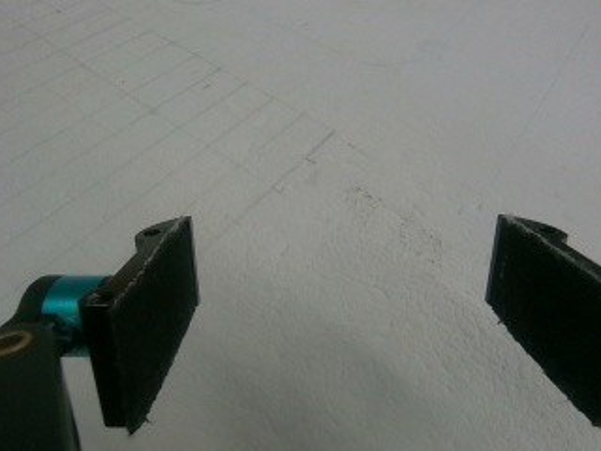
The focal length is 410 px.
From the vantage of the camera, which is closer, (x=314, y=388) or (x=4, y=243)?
(x=314, y=388)

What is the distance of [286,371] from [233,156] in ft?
0.328

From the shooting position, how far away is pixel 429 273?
15.9cm

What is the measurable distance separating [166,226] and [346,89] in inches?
6.33

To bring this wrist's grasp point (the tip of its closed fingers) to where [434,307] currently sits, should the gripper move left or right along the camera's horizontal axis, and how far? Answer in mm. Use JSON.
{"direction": "right", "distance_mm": 41}

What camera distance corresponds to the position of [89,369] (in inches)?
4.99

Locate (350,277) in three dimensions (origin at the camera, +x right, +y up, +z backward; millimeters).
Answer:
(19, -20, -156)

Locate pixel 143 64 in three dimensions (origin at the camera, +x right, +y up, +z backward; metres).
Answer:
(-0.087, 0.089, -0.226)

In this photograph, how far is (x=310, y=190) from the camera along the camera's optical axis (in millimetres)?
180

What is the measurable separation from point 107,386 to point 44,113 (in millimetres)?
182

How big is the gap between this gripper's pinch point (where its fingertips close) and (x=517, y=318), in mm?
47

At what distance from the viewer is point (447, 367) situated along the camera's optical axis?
138 mm

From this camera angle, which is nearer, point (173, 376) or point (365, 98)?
point (173, 376)

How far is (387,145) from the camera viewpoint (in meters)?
0.200

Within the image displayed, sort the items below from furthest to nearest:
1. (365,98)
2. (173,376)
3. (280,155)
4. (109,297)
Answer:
(365,98) > (280,155) > (173,376) > (109,297)

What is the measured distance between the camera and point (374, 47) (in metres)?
0.250

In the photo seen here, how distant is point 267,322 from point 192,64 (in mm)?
158

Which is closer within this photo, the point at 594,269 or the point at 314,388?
the point at 594,269

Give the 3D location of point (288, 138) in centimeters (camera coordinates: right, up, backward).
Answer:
(-0.6, 4.2, -19.8)

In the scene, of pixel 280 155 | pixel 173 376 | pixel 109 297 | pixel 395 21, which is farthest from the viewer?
pixel 395 21

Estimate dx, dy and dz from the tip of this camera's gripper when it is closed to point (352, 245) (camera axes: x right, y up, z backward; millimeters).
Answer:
(12, -2, -52)

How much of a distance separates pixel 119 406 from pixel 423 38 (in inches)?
10.53

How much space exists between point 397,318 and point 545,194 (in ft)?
0.329

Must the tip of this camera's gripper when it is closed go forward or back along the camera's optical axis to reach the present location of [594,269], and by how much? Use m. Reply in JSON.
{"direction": "back", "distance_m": 0.041}

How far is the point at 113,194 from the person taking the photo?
172mm

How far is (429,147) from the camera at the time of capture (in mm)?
201

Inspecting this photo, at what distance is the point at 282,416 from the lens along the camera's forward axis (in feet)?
0.414
